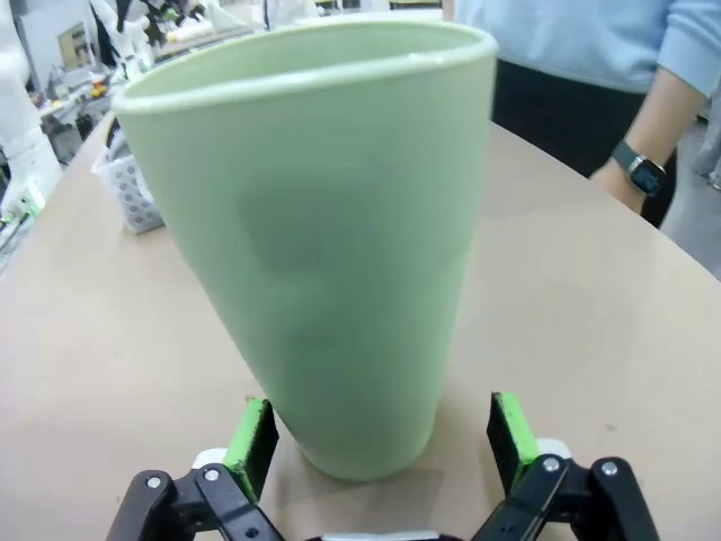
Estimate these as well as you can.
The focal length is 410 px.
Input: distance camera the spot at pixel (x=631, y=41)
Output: 333 mm
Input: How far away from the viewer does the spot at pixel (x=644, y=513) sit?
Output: 72 mm
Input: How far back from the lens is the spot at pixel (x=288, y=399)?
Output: 116 mm
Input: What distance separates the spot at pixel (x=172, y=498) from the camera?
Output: 92 mm
